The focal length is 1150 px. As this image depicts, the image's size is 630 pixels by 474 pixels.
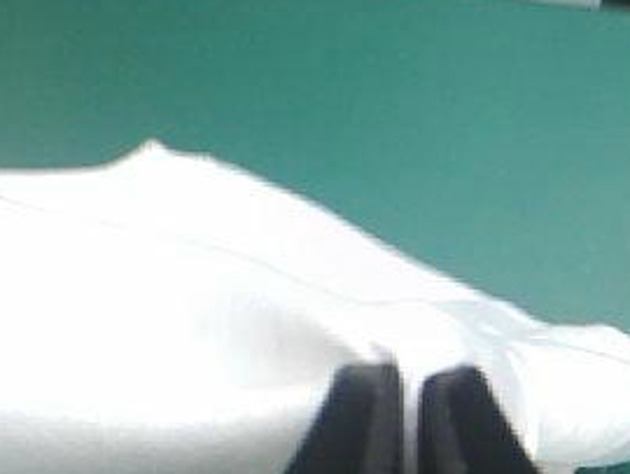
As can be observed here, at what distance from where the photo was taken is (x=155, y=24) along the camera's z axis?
0.498 m

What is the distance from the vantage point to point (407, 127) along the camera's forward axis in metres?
0.454

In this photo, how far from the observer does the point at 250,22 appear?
0.490 m

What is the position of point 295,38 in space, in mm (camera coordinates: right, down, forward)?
(-9, -84, 483)

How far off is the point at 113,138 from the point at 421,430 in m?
0.387

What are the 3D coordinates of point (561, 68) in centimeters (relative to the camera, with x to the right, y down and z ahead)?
(9.9, -6.7, 45.4)

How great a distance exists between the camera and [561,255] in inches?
16.52

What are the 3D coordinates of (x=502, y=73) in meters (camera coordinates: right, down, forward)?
(0.076, -0.066, 0.458)

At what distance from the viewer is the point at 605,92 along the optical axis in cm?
44.6

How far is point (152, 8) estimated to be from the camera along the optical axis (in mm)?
502

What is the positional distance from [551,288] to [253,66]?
0.516 ft

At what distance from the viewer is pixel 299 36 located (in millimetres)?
483

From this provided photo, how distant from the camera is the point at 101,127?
1.569ft

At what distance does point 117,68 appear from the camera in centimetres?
49.0
